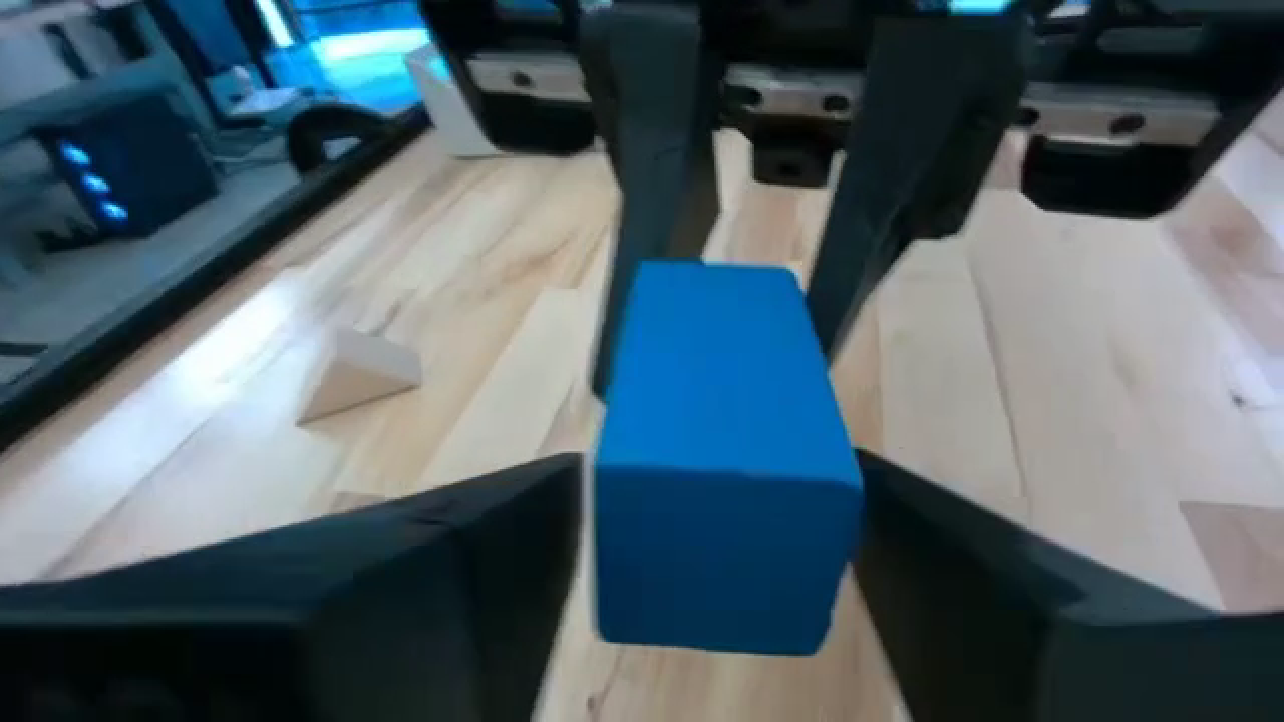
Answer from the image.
the blue block camera depth (cm)	7.5
the blue block breadth (cm)	3.0
